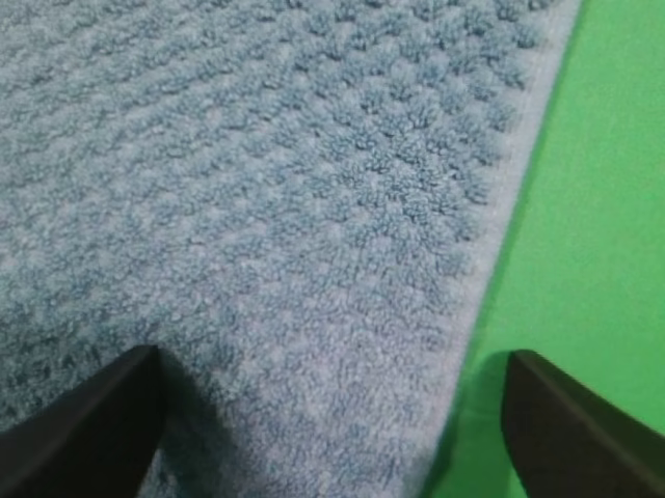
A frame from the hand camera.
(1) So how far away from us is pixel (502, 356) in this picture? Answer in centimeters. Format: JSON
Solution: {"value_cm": 12.1}
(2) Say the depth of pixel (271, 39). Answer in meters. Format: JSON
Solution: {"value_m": 0.119}
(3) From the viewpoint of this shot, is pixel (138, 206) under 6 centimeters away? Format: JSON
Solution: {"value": false}
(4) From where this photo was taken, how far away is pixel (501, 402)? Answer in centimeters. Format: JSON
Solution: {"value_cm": 12.2}
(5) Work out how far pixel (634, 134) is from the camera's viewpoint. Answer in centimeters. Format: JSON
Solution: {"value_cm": 11.7}
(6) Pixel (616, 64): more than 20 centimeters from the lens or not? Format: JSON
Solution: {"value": false}
